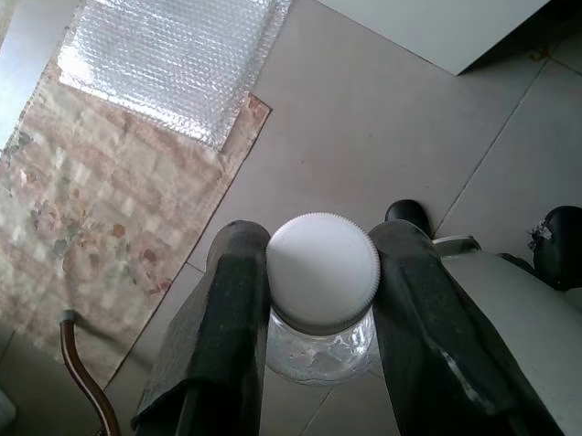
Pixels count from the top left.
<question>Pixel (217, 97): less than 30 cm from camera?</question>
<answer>no</answer>
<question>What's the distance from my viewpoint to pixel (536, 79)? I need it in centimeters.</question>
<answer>The depth of pixel (536, 79) is 56.1 cm.</answer>
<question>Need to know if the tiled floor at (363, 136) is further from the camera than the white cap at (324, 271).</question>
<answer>yes</answer>
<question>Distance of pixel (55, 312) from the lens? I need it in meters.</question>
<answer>Pixel (55, 312) is at a depth of 0.715 m.</answer>
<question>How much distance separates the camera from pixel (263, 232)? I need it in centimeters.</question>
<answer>The estimated depth of pixel (263, 232) from the camera is 9.2 cm.</answer>
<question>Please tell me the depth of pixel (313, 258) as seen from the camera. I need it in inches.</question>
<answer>From the lens, pixel (313, 258) is about 3.2 in away.</answer>
